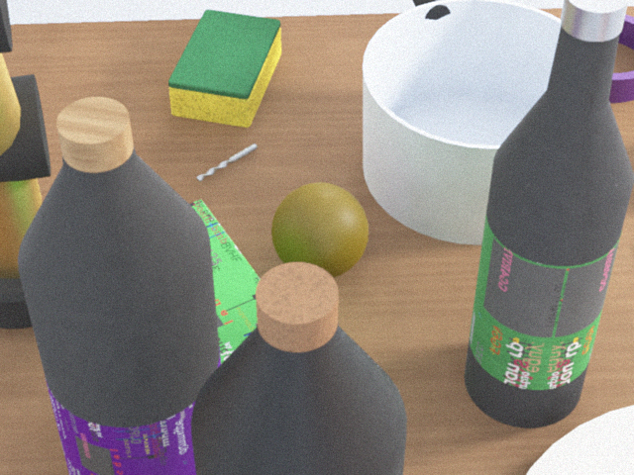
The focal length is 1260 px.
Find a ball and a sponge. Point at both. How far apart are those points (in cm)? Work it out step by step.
Ball: pixel (320, 228), depth ≈ 83.4 cm
Sponge: pixel (225, 68), depth ≈ 98.9 cm
Gap across the image ≈ 14.6 cm
Depth gap = 98.9 − 83.4 = 15.5 cm
Distance = √(gap across the image² + depth gap²) = √(14.6² + 15.5²) = 21.3 cm
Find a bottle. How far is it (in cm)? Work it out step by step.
Location: (552, 232)
Opposite edges: (487, 201), (623, 221)
Apparent size = √((623 − 487)² + (221 − 201)²) = 137 px
Physical size ≈ 7.4 cm
Distance from the camera = focal length × physical size ÷ apparent size = 1260 × 7.4 ÷ 137 = 68.1 cm
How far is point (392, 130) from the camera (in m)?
0.865
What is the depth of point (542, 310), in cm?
71.3
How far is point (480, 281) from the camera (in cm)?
74.2
